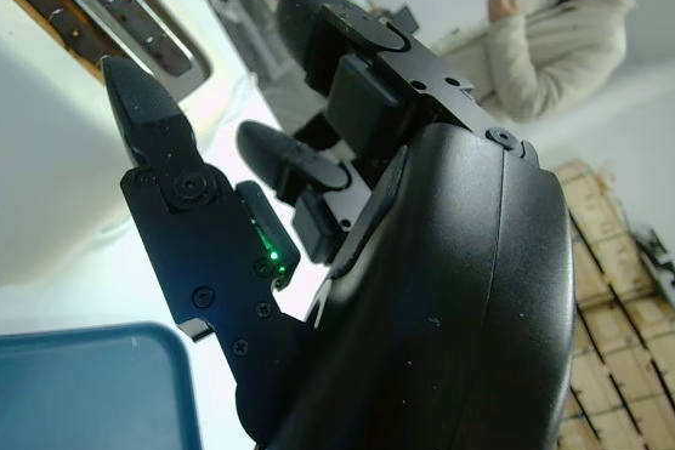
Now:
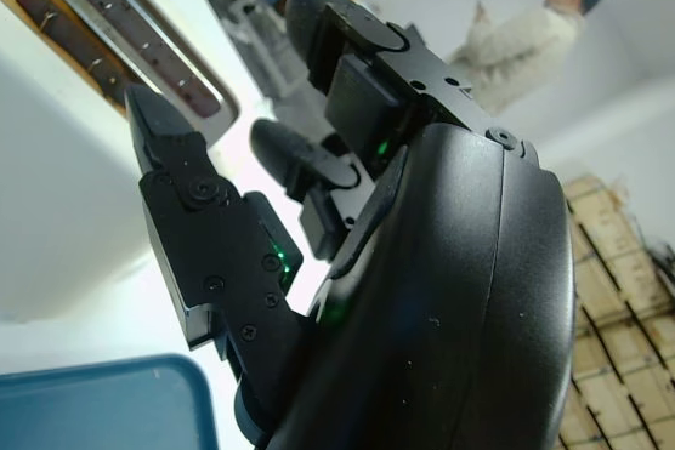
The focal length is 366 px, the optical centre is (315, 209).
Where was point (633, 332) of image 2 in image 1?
[615, 314]
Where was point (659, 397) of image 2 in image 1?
[639, 376]
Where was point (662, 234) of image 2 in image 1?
[646, 219]
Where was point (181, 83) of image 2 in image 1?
[149, 39]
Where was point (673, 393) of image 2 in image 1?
[652, 373]
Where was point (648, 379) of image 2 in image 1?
[629, 359]
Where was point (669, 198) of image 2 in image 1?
[655, 183]
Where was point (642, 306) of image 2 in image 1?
[625, 288]
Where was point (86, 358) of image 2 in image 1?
[60, 325]
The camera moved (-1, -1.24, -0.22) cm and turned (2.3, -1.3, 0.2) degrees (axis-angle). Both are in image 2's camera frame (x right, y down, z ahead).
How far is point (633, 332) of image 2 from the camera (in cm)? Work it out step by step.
Match in image 1: (615, 314)
Lens distortion: small
Without the rotation = (615, 314) rotated by (-2.3, 1.3, -0.2) degrees = (633, 331)
Disparity in y = 331 − 332 = -1 px, too small to triangulate
Estimated depth ≈ 285.5 cm
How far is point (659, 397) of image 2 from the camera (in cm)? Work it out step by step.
Match in image 1: (639, 376)
Lens distortion: too large to triangulate
Estimated depth ≈ 267.6 cm
